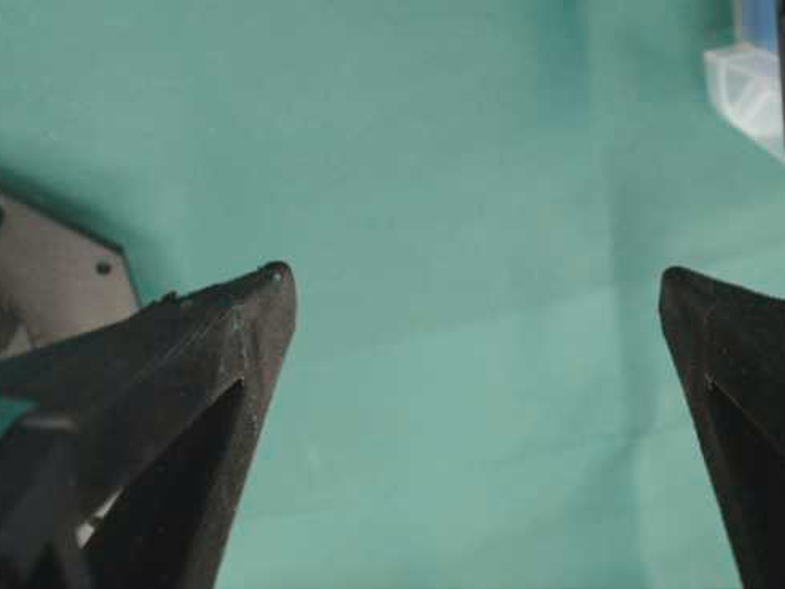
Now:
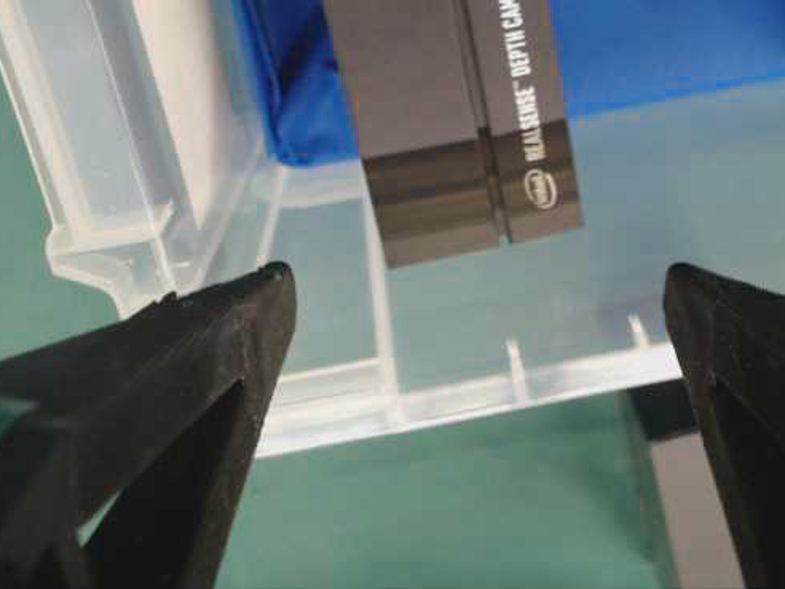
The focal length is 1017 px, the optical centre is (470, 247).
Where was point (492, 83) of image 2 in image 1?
out of view
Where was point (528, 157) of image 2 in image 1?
out of view
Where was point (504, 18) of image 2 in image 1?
out of view
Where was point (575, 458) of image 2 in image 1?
out of view
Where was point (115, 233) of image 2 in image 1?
out of view
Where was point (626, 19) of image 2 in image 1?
out of view
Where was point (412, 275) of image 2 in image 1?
out of view
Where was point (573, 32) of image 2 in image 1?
out of view
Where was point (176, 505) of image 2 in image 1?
on the gripper
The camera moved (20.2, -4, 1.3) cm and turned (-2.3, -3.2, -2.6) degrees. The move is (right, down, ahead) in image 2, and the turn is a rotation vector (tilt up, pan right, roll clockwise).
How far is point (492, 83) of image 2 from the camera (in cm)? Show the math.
Match in image 1: out of view, so can't triangulate
Depth by eye ~ 25.5 cm
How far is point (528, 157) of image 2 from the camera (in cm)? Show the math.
Match in image 1: out of view, so can't triangulate
Depth by eye ~ 26.5 cm
